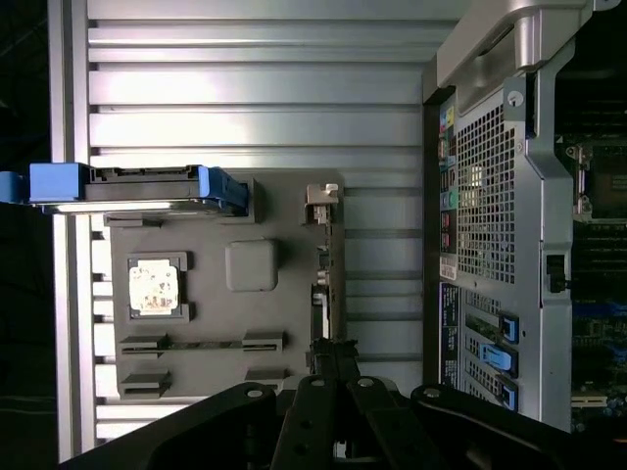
Identify whichever of the gpu near 321,278 and the spot at pixel 405,455 lies farther from the camera.
the gpu near 321,278
Any idea how far the gpu near 321,278 is from the spot at pixel 501,302, in m? Roughly is fine.
0.12 meters
What distance is the spot at pixel 148,367 from the camera at, in m? Roughly is fine.
0.36 meters
Relative to the camera, is the spot at pixel 238,262 nearer than the spot at pixel 462,353? Write 1 for yes and 0 for no.
1
Estimate the distance between the camera and the spot at pixel 88,330. Report lengths in m. Roughly is fine.
0.37 meters
